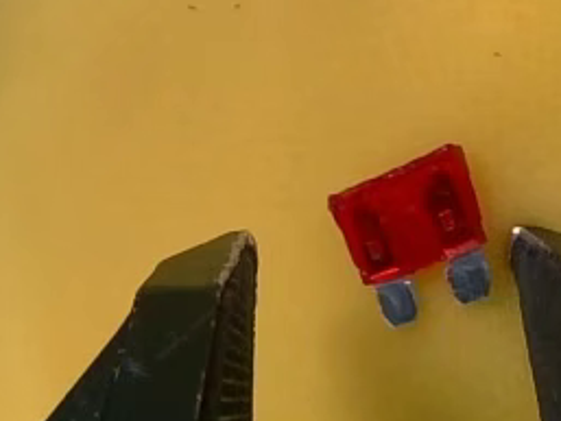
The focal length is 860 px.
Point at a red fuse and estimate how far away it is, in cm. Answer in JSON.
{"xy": [409, 219], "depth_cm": 11.1}
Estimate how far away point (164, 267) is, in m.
0.087
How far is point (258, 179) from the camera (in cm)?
13.3
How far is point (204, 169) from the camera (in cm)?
14.1
